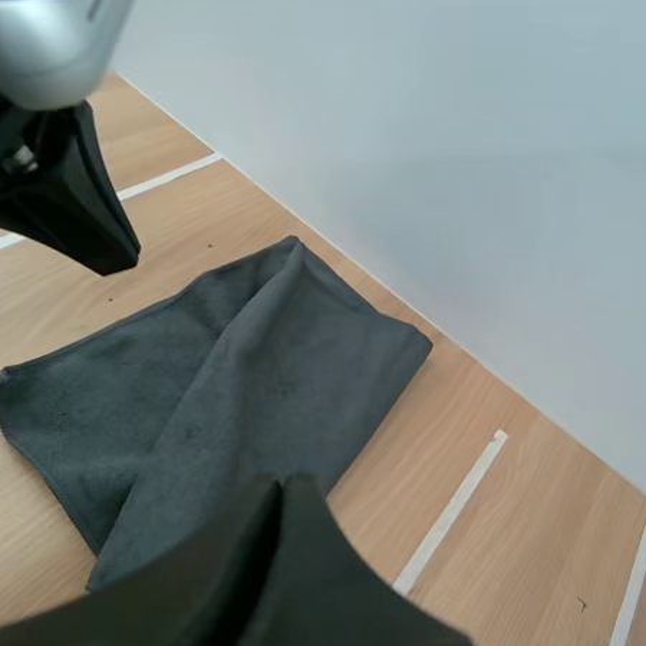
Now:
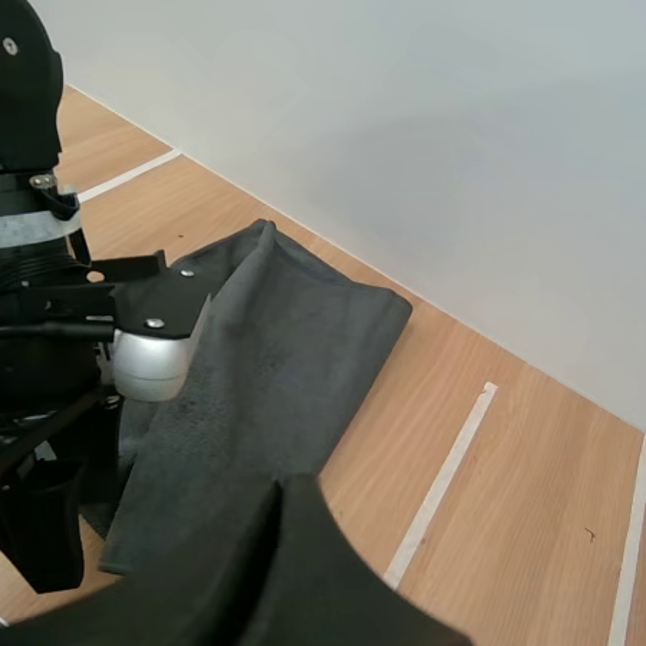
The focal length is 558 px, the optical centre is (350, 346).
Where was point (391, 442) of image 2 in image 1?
[392, 485]
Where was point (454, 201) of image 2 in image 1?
[487, 246]
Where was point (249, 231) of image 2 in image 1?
[278, 248]
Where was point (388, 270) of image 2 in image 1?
[413, 302]
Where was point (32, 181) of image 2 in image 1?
moved
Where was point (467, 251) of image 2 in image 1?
[494, 296]
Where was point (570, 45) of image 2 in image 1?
[626, 110]
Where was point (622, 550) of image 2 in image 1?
[612, 624]
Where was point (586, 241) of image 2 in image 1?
[617, 306]
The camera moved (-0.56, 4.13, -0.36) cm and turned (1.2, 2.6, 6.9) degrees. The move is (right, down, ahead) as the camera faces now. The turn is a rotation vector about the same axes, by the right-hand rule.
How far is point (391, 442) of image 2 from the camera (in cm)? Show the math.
Same point in image 1: (392, 485)
Lens distortion: small
Without the rotation = (392, 485) rotated by (-1.2, -2.6, -6.9) degrees = (384, 492)
Parallax in y = 492 - 442 = 50 px
Pixels from centre = 492 - 346 = 146 px
Depth = (focal length * move down - pixels from centre * move ahead) / parallax = (558 * 4.13 - 146 * (-0.36)) / 50 = (2304.54 - (-52.56)) / 50 = 2357.1 / 50 = 47.1 cm
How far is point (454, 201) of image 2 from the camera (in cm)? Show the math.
Same point in image 1: (487, 246)
Lens distortion: small
Without the rotation = (487, 246) rotated by (-1.2, -2.6, -6.9) degrees = (448, 245)
Parallax in y = 245 - 201 = 44 px
Pixels from centre = 245 - 346 = -101 px
Depth = (focal length * move down - pixels from centre * move ahead) / parallax = (558 * 4.13 - (-101) * (-0.36)) / 44 = (2304.54 - 36.36) / 44 = 2268.18 / 44 = 51.5 cm
